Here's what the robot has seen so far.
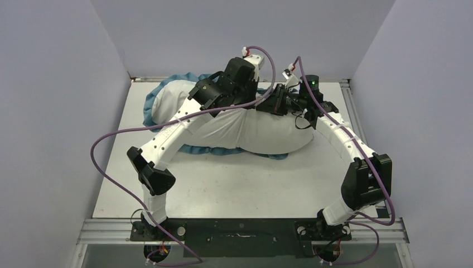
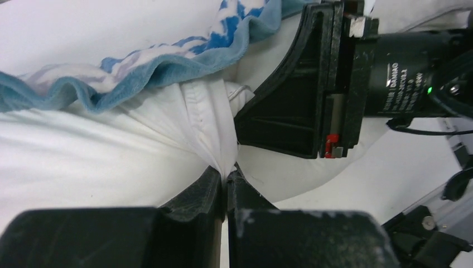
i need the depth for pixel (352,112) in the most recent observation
14.5cm
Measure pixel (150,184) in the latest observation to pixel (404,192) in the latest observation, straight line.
54.4cm
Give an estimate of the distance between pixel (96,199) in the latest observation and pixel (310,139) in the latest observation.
20.3cm
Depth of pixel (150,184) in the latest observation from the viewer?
22.3cm
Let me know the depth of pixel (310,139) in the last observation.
17.3cm
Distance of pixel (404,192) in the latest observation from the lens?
52.1cm
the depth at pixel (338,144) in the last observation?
16.1cm
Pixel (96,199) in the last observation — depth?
22.8cm
